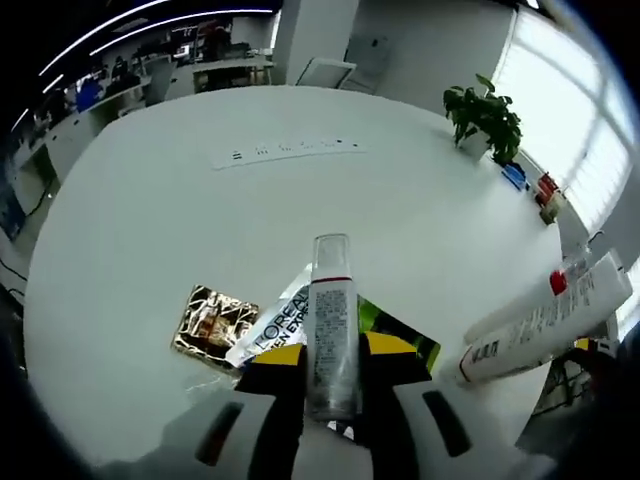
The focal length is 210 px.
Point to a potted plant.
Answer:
(487, 120)

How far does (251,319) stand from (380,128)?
56.3 cm

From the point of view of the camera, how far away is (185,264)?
175 mm

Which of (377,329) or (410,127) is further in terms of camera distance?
(410,127)

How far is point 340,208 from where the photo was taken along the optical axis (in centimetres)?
26.5

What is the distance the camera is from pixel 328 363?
0.284ft

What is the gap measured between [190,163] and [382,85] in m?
3.06

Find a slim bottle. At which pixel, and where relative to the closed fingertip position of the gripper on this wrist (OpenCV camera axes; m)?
(331, 330), offset (0.006, -0.006, -0.026)

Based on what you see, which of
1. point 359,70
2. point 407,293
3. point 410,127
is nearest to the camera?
point 407,293

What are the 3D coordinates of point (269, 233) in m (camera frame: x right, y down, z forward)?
(-0.058, -0.007, 0.219)

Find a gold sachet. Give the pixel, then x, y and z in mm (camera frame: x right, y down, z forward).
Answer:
[213, 322], at (-91, 68, 148)

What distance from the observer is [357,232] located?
0.804 ft

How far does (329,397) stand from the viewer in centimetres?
7.7

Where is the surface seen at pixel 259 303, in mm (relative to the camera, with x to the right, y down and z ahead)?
(-56, 54, 170)

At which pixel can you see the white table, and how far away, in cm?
(200,220), 21.0 cm

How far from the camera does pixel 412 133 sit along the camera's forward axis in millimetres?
576

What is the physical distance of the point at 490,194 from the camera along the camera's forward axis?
0.46 metres

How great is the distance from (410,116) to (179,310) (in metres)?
1.01

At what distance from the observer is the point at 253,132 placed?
361 millimetres

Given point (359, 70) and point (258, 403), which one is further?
point (359, 70)

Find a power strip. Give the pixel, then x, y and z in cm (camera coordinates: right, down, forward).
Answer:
(285,152), at (-6.4, -14.6, 32.7)

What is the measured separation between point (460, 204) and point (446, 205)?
54 mm
